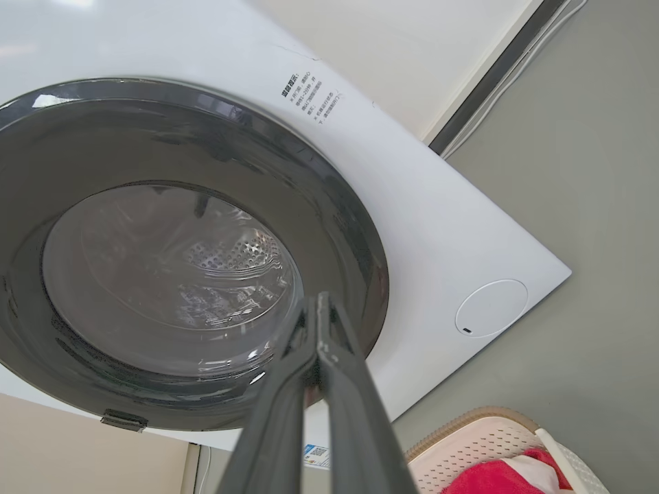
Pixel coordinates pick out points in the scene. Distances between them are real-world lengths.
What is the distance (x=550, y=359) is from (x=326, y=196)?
0.420 meters

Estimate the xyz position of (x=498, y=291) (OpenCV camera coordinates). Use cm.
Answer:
(23.2, 6.2, 47.1)

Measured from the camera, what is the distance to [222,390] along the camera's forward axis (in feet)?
1.637

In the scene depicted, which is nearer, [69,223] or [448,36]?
[69,223]

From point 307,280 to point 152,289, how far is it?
219 mm

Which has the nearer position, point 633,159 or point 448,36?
point 633,159

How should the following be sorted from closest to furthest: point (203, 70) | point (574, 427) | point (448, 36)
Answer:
point (203, 70) → point (574, 427) → point (448, 36)

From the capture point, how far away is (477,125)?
2.923 ft

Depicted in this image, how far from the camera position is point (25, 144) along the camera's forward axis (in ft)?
0.870

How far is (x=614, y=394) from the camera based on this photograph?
16.01 inches

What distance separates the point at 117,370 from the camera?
1.495 ft

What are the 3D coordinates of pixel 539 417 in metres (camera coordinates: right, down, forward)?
(0.291, 0.237, 0.459)

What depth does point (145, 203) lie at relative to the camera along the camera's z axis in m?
0.369

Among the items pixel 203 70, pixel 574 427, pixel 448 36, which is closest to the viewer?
pixel 203 70

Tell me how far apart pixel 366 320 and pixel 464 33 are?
0.735 m

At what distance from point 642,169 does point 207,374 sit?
28.46 inches

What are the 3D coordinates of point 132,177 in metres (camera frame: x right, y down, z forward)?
(-0.179, -0.063, 0.303)

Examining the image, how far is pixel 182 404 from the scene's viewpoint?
499 millimetres

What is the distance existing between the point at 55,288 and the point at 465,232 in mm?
487

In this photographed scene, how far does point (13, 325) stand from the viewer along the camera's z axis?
0.364 meters

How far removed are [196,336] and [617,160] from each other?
2.337 ft

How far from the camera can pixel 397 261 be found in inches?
16.43

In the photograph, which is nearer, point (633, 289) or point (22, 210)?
point (22, 210)
